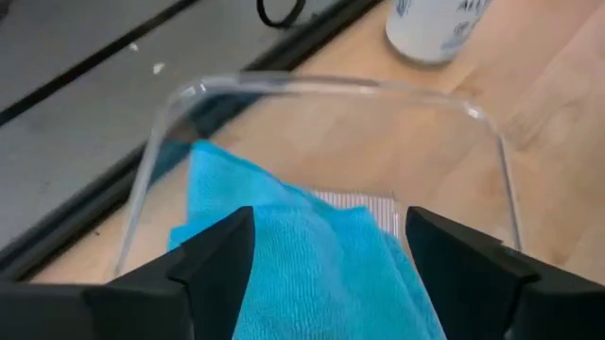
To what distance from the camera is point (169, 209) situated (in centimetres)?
23.1

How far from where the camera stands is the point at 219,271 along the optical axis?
0.073 metres

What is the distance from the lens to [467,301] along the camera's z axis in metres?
0.074

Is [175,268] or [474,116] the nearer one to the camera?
[175,268]

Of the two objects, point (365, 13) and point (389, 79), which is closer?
point (389, 79)

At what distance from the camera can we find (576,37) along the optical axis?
0.304 meters

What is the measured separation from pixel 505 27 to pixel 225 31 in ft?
0.935

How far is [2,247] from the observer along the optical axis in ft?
0.687

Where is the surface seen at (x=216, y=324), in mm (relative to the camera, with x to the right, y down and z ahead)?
(-21, 36, 72)

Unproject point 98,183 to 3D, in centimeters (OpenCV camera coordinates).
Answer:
(-15.5, 0.8, 22.7)

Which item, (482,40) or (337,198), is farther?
(482,40)

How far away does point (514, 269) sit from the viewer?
0.204ft

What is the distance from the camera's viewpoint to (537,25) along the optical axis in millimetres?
309

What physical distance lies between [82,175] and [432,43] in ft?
1.007

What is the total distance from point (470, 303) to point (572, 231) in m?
0.226

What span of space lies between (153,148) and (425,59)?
0.795ft

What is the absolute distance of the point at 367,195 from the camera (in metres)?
0.238

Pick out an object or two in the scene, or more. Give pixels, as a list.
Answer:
- blue towel [312,255]
